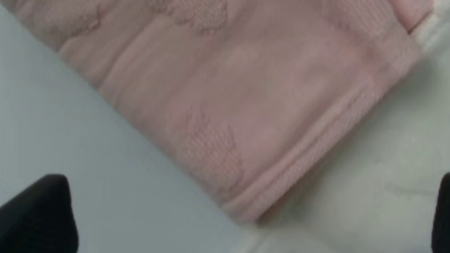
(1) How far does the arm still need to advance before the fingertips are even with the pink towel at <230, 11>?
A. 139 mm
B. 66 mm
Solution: B. 66 mm
